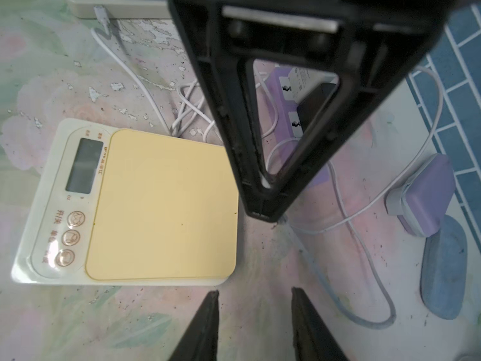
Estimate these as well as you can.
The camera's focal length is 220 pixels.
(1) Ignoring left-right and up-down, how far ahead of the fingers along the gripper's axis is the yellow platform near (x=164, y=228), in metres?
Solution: 0.096
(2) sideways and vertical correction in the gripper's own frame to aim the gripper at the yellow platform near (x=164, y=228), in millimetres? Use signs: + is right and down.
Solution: (-81, 44)
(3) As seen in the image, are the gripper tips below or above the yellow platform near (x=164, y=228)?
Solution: below
